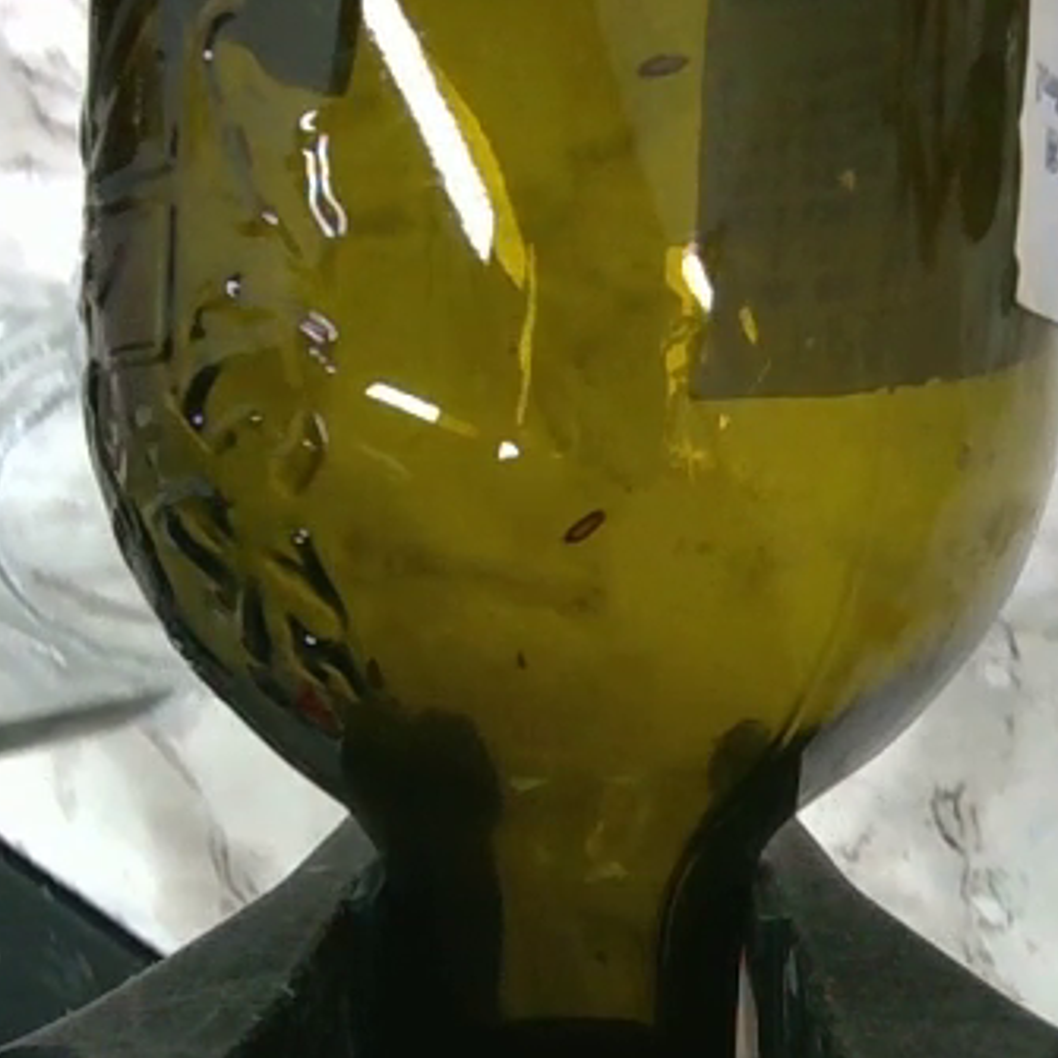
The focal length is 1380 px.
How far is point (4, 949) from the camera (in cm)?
32.9
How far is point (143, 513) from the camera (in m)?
0.104
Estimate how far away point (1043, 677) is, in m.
0.260
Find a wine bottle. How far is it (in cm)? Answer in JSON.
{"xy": [579, 146], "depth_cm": 8.6}
